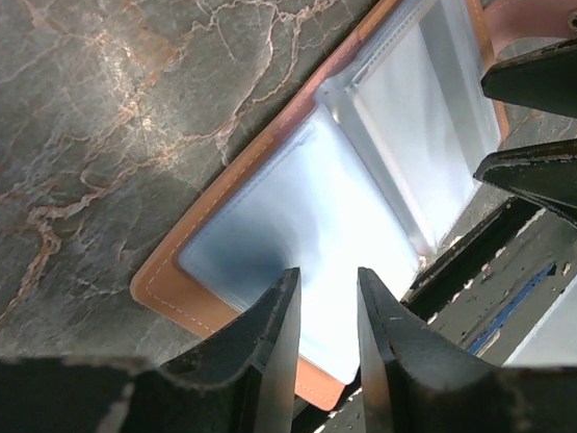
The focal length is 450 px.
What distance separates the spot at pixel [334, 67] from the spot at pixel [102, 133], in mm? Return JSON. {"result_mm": 70}
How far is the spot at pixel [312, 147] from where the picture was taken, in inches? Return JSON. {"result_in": 6}
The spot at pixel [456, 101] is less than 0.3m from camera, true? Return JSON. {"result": true}
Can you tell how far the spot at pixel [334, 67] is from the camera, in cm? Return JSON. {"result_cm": 14}
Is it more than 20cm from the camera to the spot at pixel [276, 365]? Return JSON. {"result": false}
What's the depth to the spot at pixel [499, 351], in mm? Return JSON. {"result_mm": 305}
